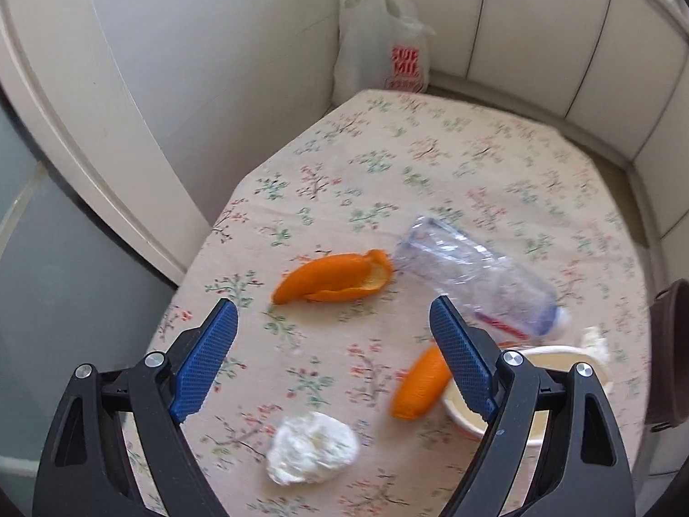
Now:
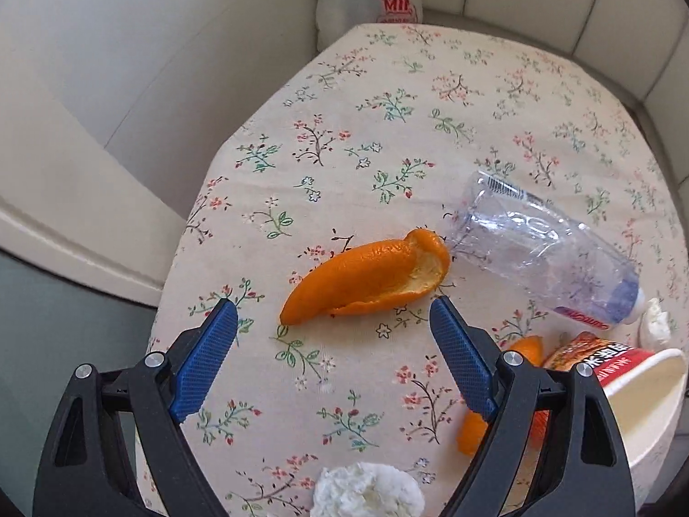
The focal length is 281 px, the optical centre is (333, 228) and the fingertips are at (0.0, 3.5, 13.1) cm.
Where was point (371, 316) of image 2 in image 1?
[335, 304]
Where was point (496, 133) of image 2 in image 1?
[453, 188]
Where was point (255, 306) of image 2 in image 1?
[255, 290]
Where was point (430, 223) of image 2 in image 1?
[387, 248]
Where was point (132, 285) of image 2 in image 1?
[166, 263]
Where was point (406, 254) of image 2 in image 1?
[362, 265]
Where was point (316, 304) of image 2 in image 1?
[298, 292]
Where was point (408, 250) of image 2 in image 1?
[365, 262]
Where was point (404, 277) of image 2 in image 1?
[360, 280]
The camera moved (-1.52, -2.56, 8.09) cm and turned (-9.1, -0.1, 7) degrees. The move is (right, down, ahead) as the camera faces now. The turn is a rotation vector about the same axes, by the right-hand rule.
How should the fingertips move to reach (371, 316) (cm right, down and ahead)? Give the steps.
In image 1: (335, 304)
Lens distortion: small
With the camera's turn undone = (335, 304) rotated by (9.1, 0.1, -7) degrees = (342, 257)
Disparity in y = 257 − 316 = -59 px
Pixels from centre = 257 − 228 = 29 px
Depth = (focal length × move down − pixels from centre × move ahead) ÷ disparity = (281 × (-2.56) − 29 × 8.09) ÷ (-59) = (-719.36 − 234.61) ÷ (-59) = -953.97 ÷ (-59) = 16.2 cm
Right of the camera ≈ 2.3 cm
Down from the camera ≈ 5.3 cm
Offset = (right, down, depth) − fingertips = (2.3, 5.3, 16.2) − (0.0, 3.5, 13.1) = (2.3, 1.8, 3.1) cm
Between the fingers? no
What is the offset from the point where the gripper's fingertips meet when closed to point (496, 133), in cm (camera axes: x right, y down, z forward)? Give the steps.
In image 1: (453, 188)
Lens distortion: too large to triangulate
Depth by eye ≈ 21.0 cm
Right of the camera ≈ 14.5 cm
Down from the camera ≈ -8.4 cm
Offset = (right, down, depth) − fingertips = (14.5, -8.4, 21.0) − (0.0, 3.5, 13.1) = (14.5, -11.9, 7.9) cm
Between the fingers? no
